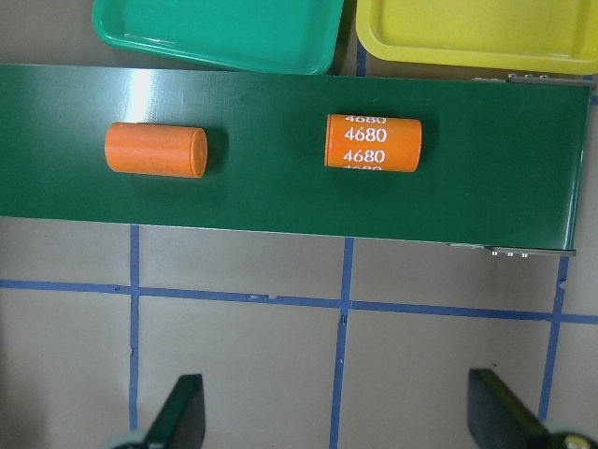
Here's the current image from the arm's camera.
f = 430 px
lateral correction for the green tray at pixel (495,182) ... 167 millimetres right.
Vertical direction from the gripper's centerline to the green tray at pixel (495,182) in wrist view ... Up.
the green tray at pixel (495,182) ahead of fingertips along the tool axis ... 251 millimetres.
